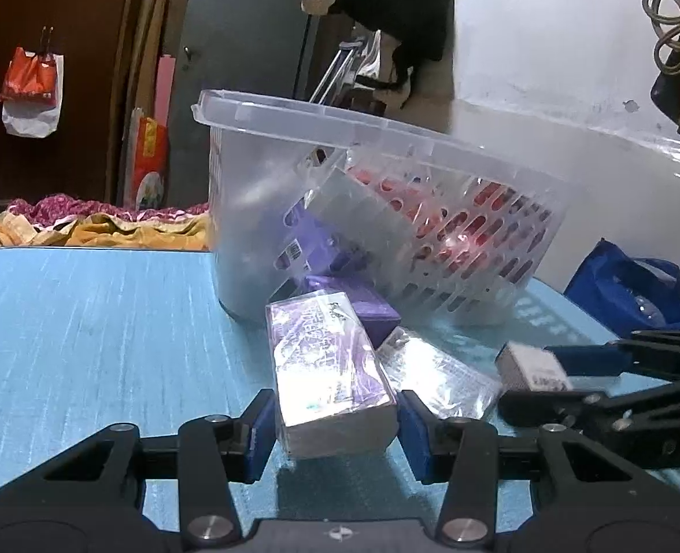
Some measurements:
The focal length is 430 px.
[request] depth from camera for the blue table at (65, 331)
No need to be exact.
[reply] 21 cm
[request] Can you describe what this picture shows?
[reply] A black gripper with blue-padded jaws is at a small shiny wrapped box on a blue surface, with a clear basket and more small packs behind it.
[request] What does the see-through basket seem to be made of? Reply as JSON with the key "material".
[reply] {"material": "plastic"}
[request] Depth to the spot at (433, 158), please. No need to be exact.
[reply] 22 cm
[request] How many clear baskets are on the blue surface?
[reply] Just one
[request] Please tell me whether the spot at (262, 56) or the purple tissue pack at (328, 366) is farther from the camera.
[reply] the spot at (262, 56)
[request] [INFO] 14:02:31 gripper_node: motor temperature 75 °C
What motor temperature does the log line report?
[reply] The log line reports a motor temperature of 75 °C.
